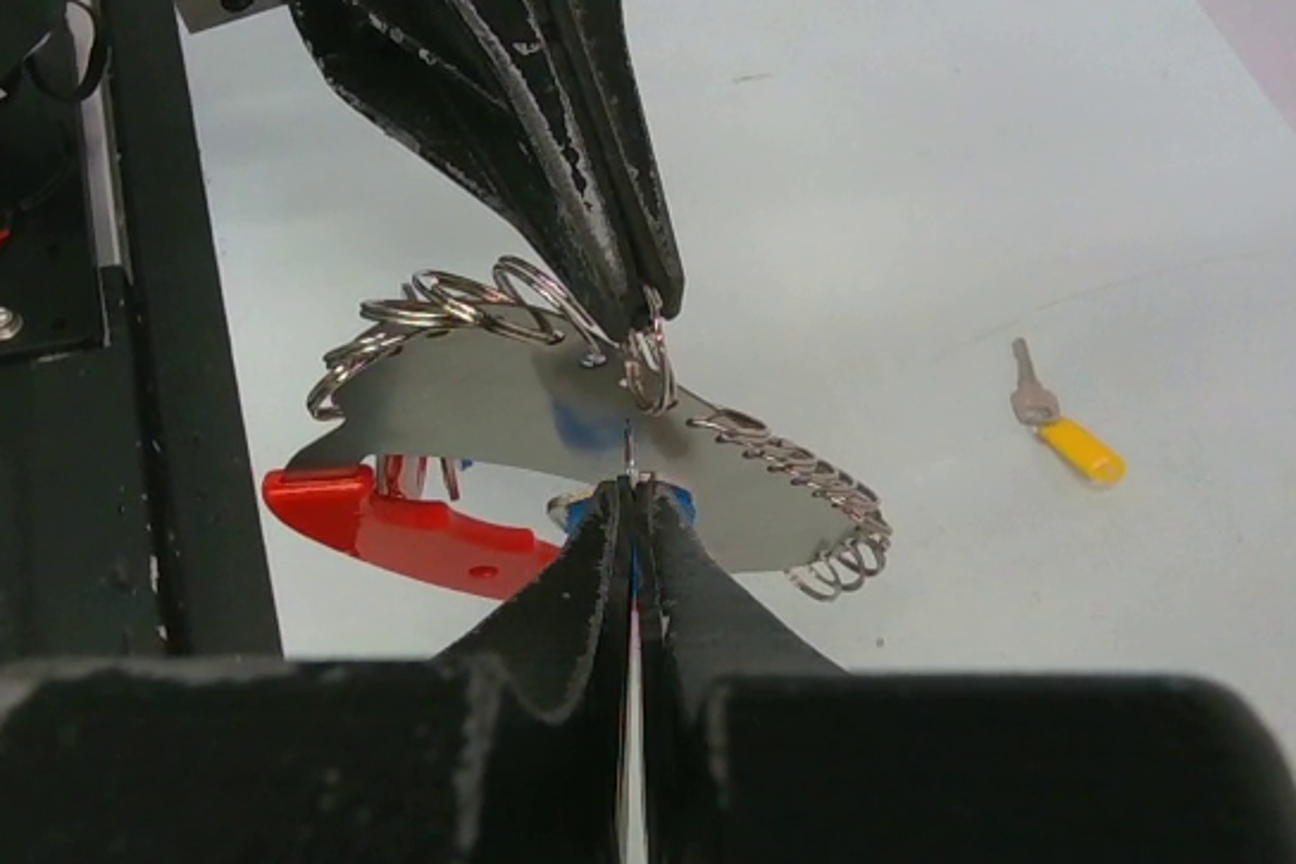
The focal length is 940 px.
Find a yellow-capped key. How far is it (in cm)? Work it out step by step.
Pixel: (1037, 408)
Opposite edges: (1018, 376), (1107, 484)
Span in pixels = √((1107 - 1018)² + (484 - 376)²) = 140 px
Physical span ≈ 7.1 cm
Distance = focal length · physical span / span in pixels = 940 · 7.1 / 140 = 47.7 cm
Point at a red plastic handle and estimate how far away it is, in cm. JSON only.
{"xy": [427, 543], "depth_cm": 18.5}
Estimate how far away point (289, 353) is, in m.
0.426
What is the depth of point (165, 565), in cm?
37.6
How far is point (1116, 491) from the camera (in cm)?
47.4
